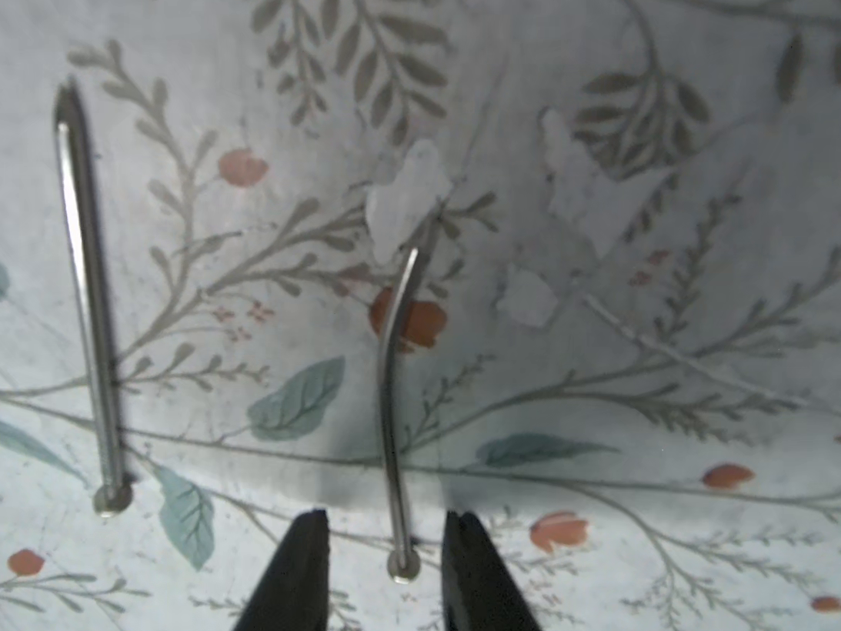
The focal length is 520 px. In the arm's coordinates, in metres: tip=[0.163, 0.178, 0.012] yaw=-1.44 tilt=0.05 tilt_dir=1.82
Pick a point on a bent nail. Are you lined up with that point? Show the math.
Bent nail: at (388, 402)
Where the gripper would land: (397, 499)
Offset right in the picture ≈ -0.002 m
Offset up in the picture ≈ 0.024 m
Picture right, in the arm's axes = (cos(yaw), sin(yaw)) = (cos(-1.44), sin(-1.44)) = (0.130, -0.991)
Picture up, in the arm's axes = (-sin(yaw), cos(yaw)) = (0.991, 0.130)
Move = offset right * picture right + offset up * picture up = -0.002 * (0.130, -0.991) + 0.024 * (0.991, 0.130) = (0.024, 0.005) m
Target = tip + move = (0.163, 0.178) + (0.024, 0.005) = (0.187, 0.183) m
Distance to move = sqrt(0.024^2 + 0.005^2) = 0.025 m
Lined up (within 0.02 m)? 0.025 >= 0.02, so no
